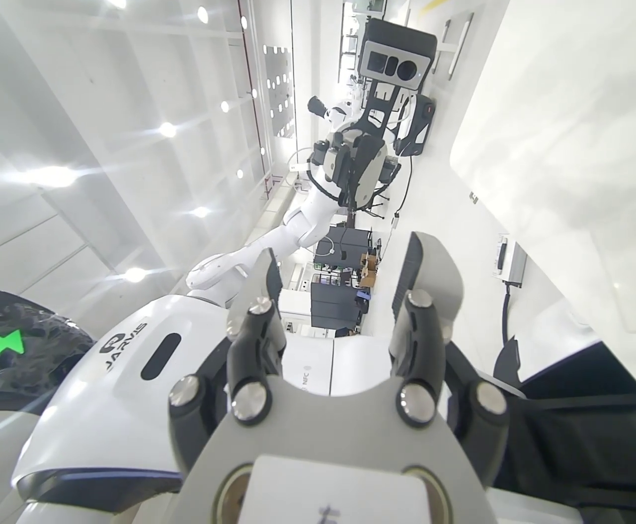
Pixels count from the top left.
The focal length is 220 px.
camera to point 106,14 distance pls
roughly 341 centimetres
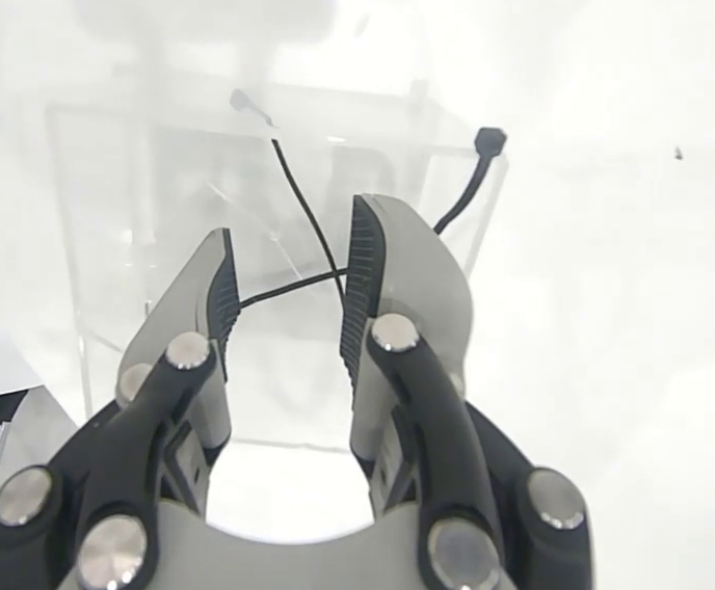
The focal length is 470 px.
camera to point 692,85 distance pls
roughly 13 centimetres
